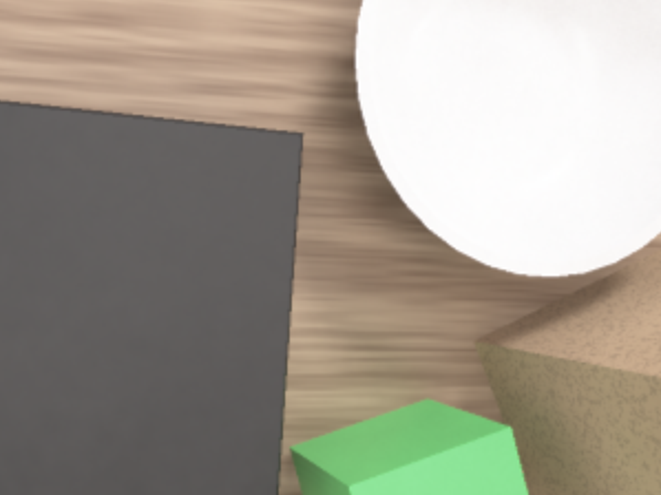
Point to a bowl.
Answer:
[540, 67]

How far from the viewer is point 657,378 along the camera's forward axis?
0.580 ft

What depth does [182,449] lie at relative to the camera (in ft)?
0.620

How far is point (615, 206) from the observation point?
23.2 centimetres

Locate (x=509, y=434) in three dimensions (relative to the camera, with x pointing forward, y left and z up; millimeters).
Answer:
(199, -37, -39)

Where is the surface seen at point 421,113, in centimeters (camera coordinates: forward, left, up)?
(22.9, -2.2, 3.2)

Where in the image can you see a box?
(76, 352)

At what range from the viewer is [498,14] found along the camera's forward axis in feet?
0.777

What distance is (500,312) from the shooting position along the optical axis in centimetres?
24.2

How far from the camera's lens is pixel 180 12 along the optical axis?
8.34 inches

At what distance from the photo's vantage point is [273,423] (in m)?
0.196

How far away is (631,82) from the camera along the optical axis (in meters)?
0.242
